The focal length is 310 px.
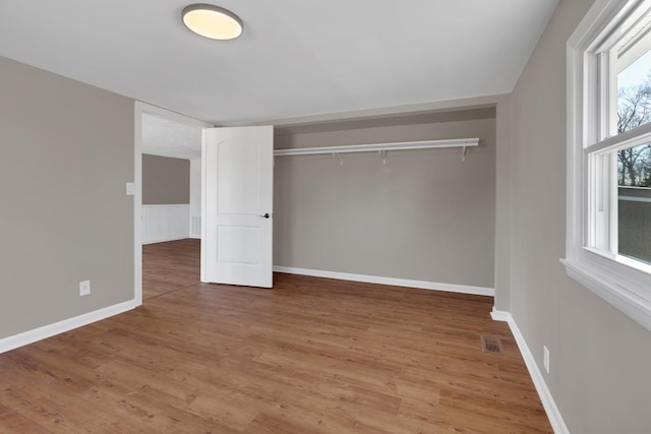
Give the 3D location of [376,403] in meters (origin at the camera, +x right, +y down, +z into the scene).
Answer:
(0.29, 1.06, 1.78)

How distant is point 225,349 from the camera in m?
2.40

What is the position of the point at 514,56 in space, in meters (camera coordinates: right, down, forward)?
(1.36, -1.16, 2.24)

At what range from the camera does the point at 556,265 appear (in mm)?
1661

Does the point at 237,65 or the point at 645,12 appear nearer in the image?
the point at 645,12

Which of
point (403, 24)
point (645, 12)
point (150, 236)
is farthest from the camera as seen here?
point (150, 236)

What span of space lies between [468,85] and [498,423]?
8.49 ft

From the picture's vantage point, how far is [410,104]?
335cm

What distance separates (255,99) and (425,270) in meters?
2.90

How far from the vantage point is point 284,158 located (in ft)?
15.9

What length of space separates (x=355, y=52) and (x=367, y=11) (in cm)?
48

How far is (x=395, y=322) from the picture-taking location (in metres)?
2.93

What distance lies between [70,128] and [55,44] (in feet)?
2.69

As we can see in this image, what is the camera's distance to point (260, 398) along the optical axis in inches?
71.1

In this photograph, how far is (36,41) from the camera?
6.77 ft

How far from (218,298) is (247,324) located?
0.91m

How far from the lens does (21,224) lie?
2.43 meters

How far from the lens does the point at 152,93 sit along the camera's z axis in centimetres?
302

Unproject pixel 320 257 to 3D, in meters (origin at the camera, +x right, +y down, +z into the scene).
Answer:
(-0.07, 0.61, 4.64)

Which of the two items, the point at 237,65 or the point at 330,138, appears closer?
the point at 237,65

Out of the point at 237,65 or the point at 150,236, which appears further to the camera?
the point at 150,236

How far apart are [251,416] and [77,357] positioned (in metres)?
1.53

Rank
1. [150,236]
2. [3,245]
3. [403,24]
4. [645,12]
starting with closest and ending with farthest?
[645,12]
[403,24]
[3,245]
[150,236]
